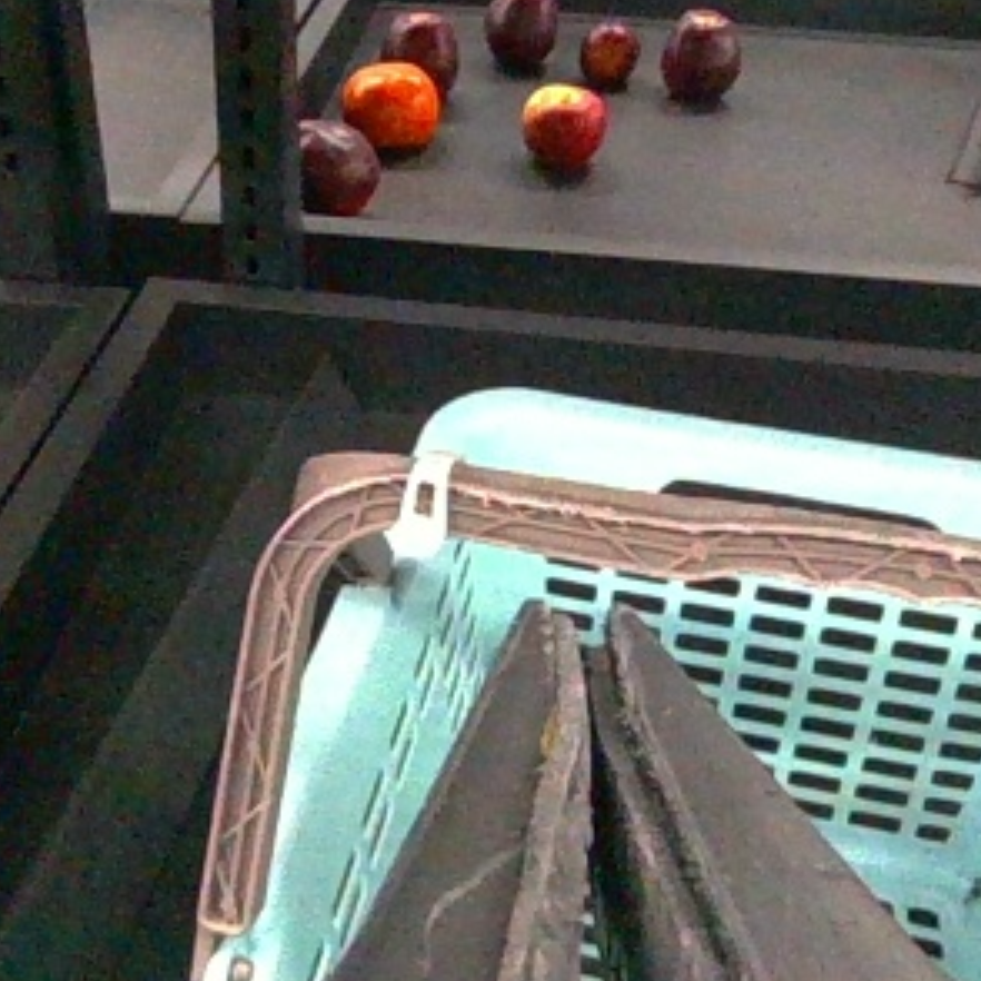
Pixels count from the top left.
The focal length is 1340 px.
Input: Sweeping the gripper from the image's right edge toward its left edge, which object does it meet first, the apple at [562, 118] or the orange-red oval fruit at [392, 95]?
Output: the apple
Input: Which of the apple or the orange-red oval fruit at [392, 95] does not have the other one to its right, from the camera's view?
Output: the apple
